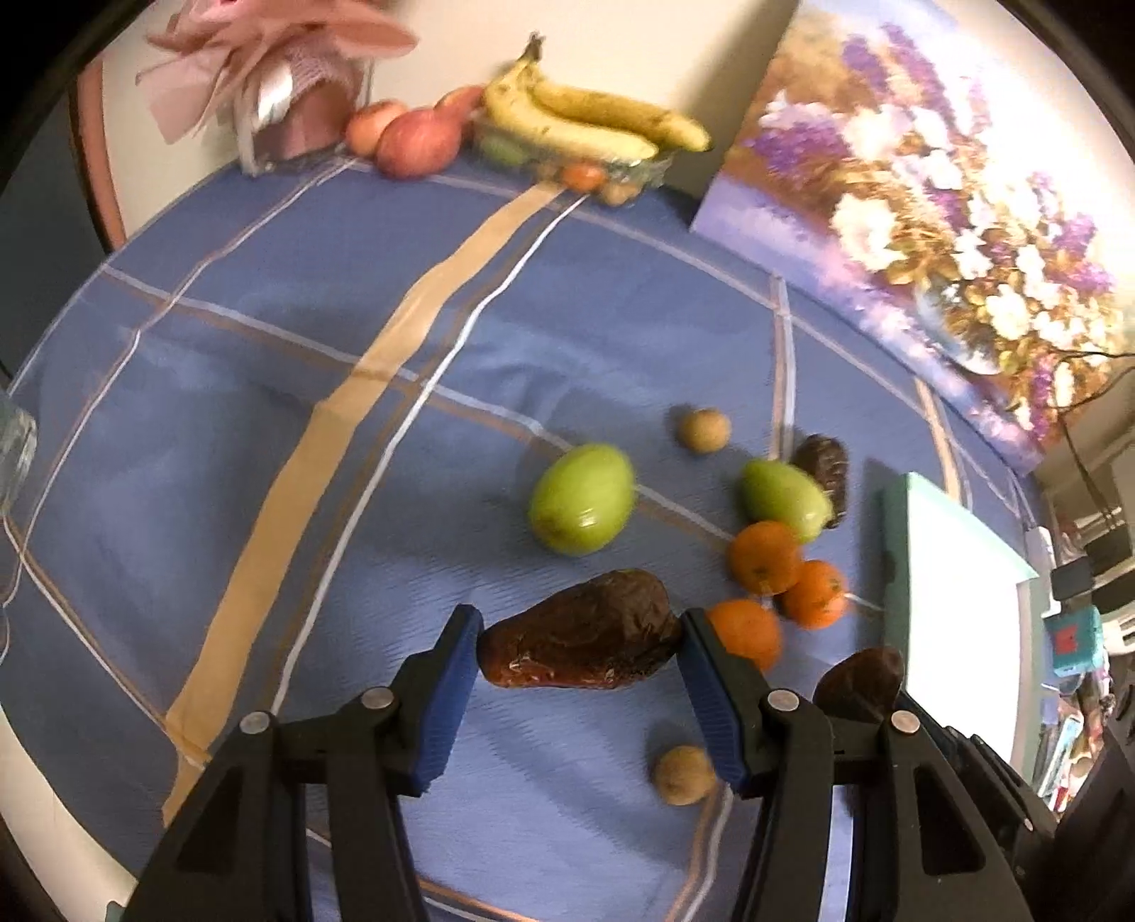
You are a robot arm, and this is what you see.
Let me know the depth of the long dark brown date. Use inches. Number only.
Answer:
4.1
the long dark brown date, width
Use inches. Number only.
Answer:
1.1
